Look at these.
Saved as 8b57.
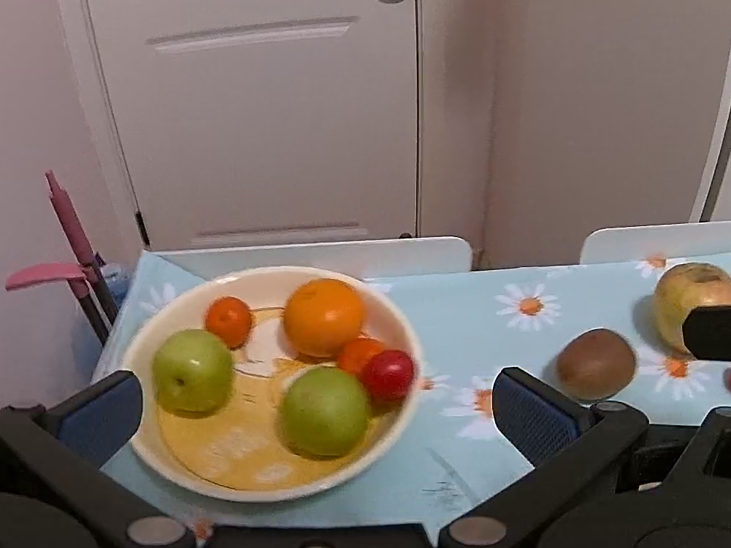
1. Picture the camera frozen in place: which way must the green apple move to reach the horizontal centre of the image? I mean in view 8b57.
right
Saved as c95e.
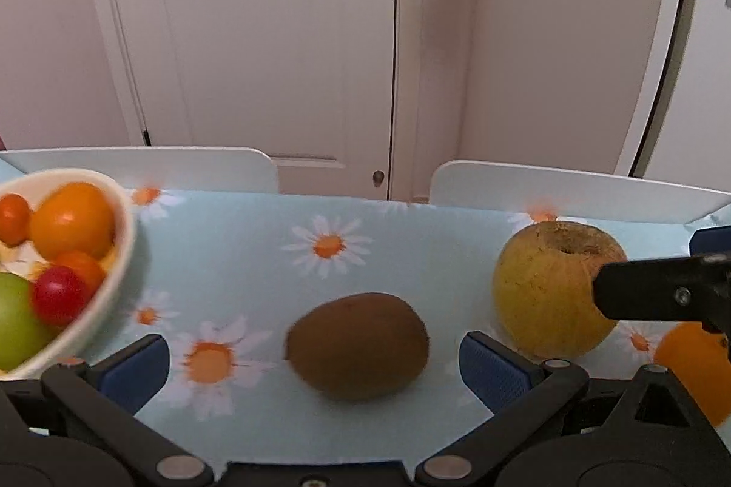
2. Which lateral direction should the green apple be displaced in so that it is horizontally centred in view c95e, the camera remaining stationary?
right
